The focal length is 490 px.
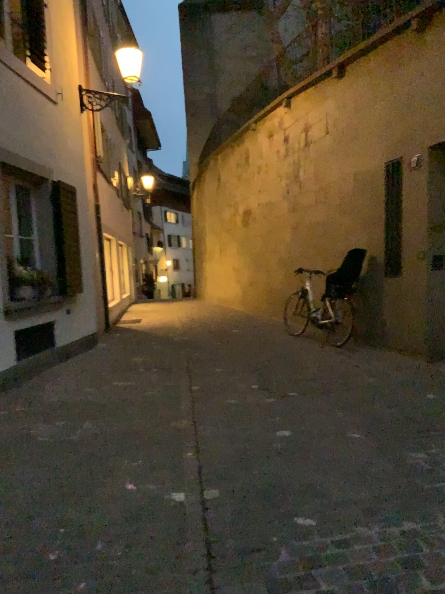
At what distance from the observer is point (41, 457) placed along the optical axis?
10.8ft

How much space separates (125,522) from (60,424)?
5.21 ft

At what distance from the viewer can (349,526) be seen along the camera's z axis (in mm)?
2352

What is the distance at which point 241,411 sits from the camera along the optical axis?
14.0ft

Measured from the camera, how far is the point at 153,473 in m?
3.08

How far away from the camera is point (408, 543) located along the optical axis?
7.19ft

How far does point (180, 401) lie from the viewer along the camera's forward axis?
455cm

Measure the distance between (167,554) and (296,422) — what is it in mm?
1830

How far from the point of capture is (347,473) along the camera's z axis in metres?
2.89

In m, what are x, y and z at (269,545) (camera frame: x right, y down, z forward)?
(0.22, 1.16, 2.26)

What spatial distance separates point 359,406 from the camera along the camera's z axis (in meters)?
4.11

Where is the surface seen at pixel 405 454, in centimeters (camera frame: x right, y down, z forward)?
(115, 102, 308)

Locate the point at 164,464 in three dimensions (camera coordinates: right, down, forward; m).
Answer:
(-0.37, 1.13, 3.21)

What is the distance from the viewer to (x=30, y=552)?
2230mm

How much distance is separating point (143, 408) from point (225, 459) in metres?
1.28
